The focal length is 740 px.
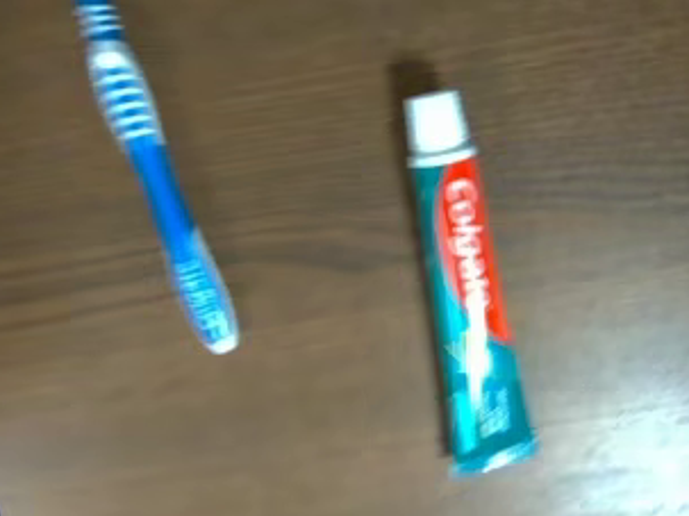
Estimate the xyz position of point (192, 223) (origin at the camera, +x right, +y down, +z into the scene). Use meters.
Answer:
(-0.055, -0.012, 0.266)

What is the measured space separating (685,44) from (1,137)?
9.64 inches

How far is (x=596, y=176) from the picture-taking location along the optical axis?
26.5 centimetres

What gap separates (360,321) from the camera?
28.0 cm

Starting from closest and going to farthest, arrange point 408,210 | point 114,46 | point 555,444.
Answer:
1. point 114,46
2. point 408,210
3. point 555,444

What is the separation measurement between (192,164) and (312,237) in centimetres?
5.1

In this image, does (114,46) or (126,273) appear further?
(126,273)

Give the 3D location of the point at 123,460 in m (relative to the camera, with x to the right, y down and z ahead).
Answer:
(-0.088, 0.081, 0.297)

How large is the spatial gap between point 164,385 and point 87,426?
0.120 ft

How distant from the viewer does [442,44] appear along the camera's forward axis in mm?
255

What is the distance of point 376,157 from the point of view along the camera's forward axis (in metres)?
0.265

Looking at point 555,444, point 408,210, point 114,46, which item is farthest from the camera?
point 555,444

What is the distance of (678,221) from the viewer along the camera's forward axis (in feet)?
0.879

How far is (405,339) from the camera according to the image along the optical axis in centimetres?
28.2

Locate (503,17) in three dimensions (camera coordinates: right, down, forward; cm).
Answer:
(5.5, -8.3, 25.3)

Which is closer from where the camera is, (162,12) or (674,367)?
(162,12)

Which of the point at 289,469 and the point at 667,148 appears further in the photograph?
the point at 289,469

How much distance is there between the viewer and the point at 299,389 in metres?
0.288

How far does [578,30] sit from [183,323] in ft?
0.586

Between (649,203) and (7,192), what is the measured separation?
0.770ft

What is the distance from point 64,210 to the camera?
273mm

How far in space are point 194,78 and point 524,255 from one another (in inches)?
5.33

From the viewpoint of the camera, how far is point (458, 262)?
254 mm
